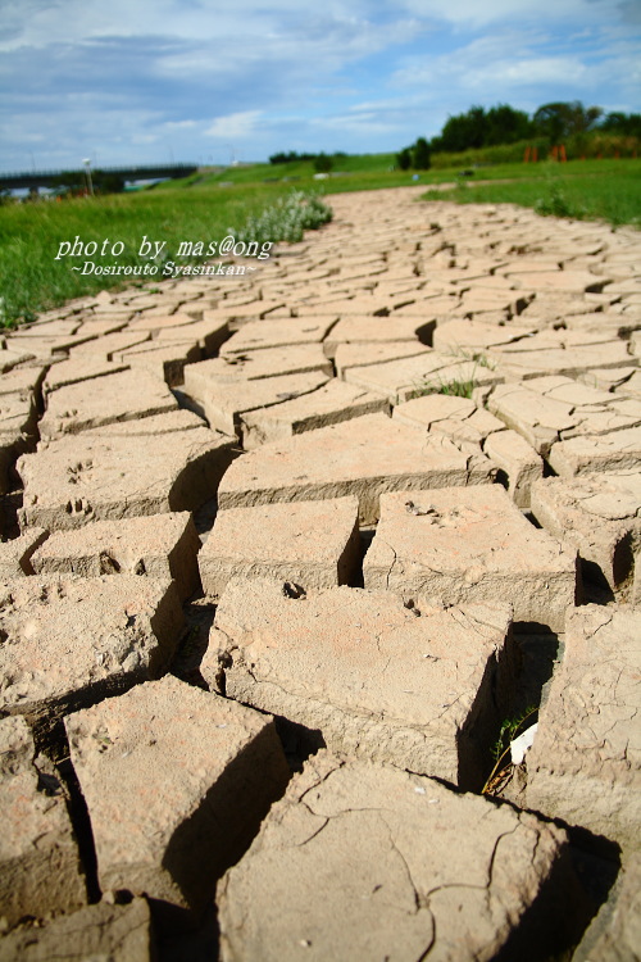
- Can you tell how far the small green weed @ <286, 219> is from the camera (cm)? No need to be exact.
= 400
